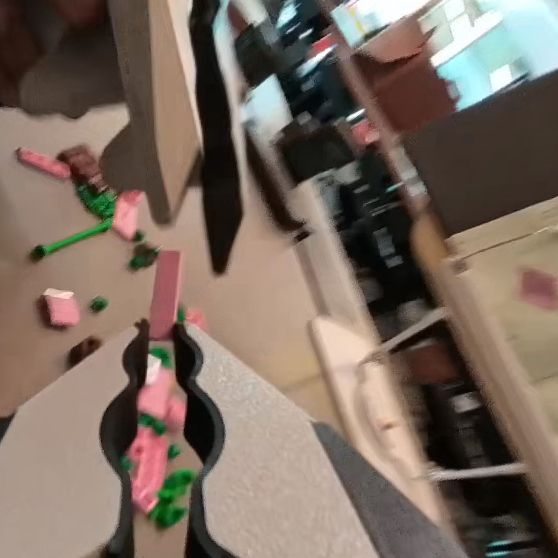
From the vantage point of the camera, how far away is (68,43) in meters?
0.159

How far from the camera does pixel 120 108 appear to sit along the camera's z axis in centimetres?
38.6

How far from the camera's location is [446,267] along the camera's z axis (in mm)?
449

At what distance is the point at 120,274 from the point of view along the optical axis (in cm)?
27.9

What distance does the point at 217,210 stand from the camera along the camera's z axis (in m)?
0.182

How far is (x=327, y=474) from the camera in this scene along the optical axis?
82 millimetres

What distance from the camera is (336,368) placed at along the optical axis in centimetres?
51.2

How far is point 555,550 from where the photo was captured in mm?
1701

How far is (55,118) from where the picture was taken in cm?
30.2
